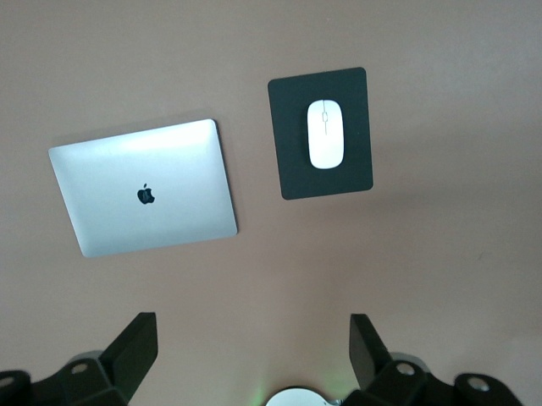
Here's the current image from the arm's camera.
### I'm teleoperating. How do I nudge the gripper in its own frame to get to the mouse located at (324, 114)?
Right 9.3 cm, up 17.9 cm and forward 38.8 cm

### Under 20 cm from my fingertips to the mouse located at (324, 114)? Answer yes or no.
No

